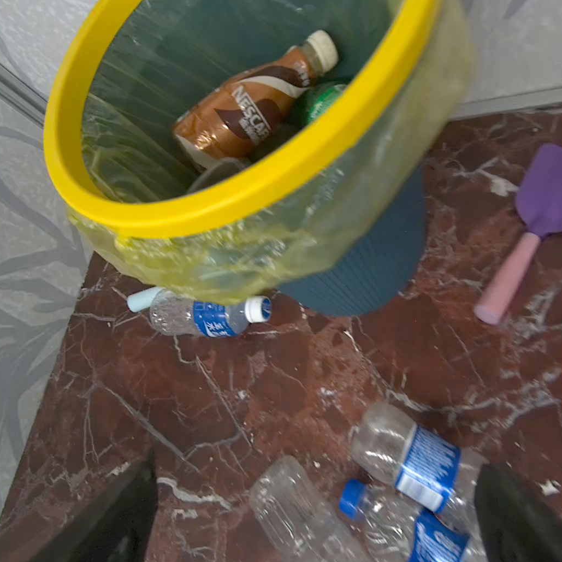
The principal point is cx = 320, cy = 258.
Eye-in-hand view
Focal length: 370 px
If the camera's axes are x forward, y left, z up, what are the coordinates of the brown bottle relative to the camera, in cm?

32.7, 7.0, 12.2

